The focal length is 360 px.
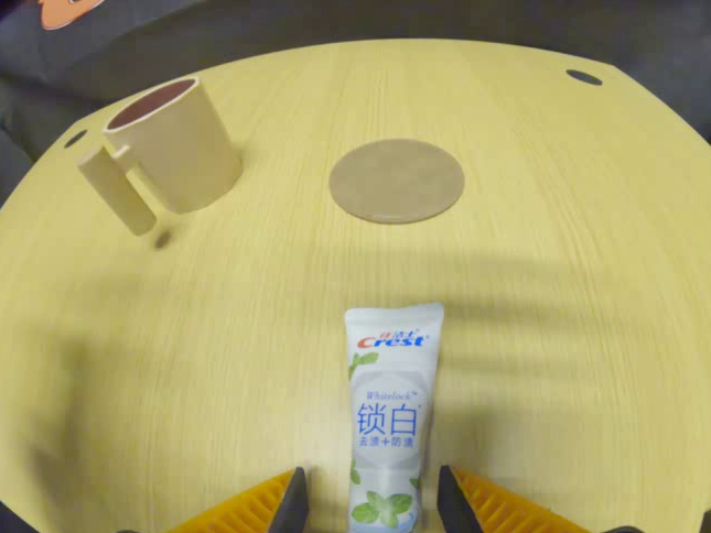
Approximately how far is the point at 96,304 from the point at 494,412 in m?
0.27

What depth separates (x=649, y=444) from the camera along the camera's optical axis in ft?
0.36

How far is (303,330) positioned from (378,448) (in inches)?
3.28

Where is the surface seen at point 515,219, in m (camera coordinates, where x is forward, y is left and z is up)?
(0.197, -0.095, 0.035)

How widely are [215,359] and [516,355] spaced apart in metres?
0.15

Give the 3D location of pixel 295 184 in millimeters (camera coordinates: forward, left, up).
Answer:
(239, 41, 66)

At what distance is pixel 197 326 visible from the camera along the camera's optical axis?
185 millimetres

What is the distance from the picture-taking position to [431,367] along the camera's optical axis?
0.14 m

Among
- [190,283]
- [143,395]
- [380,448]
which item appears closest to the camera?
[380,448]

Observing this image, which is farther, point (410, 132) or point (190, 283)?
point (410, 132)

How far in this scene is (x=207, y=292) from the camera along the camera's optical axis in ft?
0.65

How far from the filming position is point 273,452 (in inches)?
5.53

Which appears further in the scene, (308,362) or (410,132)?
(410,132)

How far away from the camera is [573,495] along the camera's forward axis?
105mm

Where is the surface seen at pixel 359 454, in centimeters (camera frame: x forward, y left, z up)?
(10.9, -0.1, -7.5)

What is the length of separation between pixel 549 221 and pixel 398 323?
123 millimetres

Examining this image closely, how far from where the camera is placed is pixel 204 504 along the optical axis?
0.414 ft

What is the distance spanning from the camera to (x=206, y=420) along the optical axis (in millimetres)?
153

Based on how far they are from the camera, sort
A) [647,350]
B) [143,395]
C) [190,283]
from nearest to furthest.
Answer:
[647,350] → [143,395] → [190,283]

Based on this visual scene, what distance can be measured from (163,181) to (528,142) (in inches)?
10.59

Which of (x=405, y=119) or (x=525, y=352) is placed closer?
(x=525, y=352)

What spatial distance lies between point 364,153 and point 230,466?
239 mm

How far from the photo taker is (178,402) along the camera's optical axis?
16.1 cm
